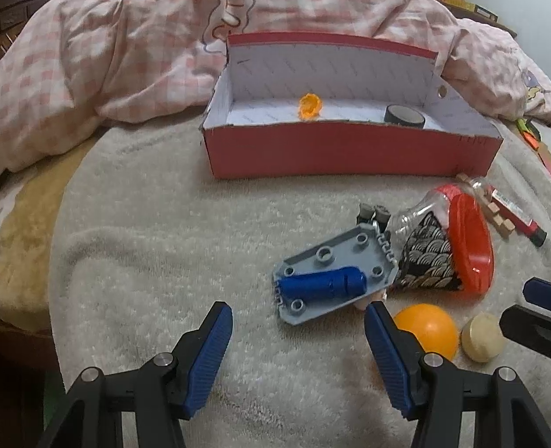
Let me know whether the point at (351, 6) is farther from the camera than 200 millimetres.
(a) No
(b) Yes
b
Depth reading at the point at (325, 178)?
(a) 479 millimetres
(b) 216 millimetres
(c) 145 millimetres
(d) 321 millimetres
b
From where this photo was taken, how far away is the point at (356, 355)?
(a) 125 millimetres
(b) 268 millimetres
a
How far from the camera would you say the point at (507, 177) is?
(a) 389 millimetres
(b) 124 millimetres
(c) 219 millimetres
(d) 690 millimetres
c
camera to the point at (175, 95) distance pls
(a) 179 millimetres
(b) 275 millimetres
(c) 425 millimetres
b
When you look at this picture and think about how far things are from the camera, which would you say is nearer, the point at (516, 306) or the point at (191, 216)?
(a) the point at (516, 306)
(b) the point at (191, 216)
a
